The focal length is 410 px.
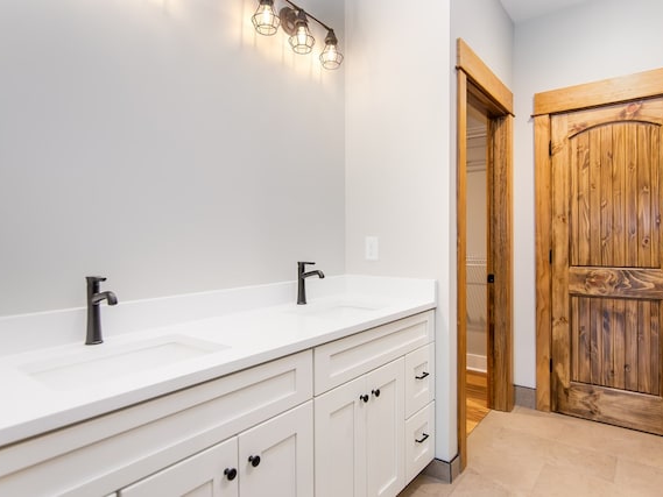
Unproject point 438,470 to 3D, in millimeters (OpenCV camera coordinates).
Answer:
(525, 1086, 1973)

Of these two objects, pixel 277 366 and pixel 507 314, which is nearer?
pixel 277 366

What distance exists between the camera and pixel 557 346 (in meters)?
2.69

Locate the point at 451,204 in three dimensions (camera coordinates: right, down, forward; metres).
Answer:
(0.59, -0.22, 1.97)

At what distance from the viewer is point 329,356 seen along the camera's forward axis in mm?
1362

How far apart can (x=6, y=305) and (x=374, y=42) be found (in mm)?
2001

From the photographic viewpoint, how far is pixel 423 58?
201cm

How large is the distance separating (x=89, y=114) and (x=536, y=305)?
2.72 m

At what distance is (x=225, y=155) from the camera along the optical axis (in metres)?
1.70

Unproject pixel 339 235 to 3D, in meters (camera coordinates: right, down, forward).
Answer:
(0.05, -0.07, 2.30)

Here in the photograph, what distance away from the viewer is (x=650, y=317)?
238 cm

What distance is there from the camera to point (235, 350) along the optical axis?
112 centimetres

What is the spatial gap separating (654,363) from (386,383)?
186 centimetres

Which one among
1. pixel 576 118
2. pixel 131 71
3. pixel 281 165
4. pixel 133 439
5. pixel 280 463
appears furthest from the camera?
pixel 576 118

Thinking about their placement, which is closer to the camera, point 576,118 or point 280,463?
point 280,463

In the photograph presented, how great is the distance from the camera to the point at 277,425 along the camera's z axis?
1.17m

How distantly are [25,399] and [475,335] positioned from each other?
3402 millimetres

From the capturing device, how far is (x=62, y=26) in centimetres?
126

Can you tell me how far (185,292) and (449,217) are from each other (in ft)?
4.03

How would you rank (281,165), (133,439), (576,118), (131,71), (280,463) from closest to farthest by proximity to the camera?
(133,439)
(280,463)
(131,71)
(281,165)
(576,118)

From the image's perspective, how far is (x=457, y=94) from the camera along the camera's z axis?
2005 mm

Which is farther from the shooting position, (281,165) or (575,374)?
(575,374)

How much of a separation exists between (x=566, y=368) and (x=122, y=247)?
8.90 feet
